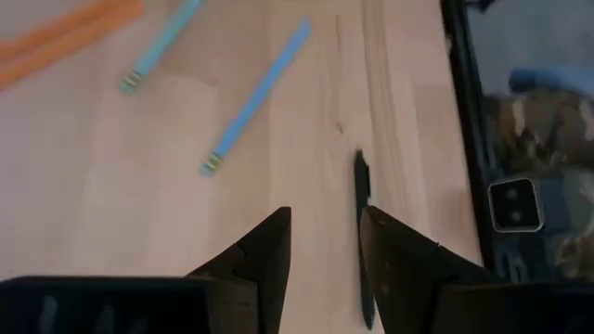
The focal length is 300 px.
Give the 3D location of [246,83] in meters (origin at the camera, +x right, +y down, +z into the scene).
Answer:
(-0.048, -0.077, 0.269)

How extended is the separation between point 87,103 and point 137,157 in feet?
0.205

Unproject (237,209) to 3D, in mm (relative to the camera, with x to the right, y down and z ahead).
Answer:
(-50, 31, 240)

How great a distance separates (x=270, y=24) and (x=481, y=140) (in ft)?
0.761

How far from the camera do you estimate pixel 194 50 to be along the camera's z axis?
26.9 cm

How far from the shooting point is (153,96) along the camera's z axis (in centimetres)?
25.2

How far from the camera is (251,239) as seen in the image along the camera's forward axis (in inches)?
3.06

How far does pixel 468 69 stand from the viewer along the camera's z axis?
1.008 ft

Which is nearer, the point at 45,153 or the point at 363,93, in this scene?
the point at 45,153

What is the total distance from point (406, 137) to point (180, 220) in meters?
0.210

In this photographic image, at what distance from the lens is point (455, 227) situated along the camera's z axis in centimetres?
26.6

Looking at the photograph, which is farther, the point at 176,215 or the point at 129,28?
the point at 129,28

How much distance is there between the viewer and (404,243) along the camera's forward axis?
2.94 inches

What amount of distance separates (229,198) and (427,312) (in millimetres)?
198

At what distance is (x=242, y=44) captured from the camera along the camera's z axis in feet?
0.911

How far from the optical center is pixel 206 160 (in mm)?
246

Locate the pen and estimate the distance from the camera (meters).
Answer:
(362, 199), 0.255 meters

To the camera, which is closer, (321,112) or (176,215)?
(176,215)
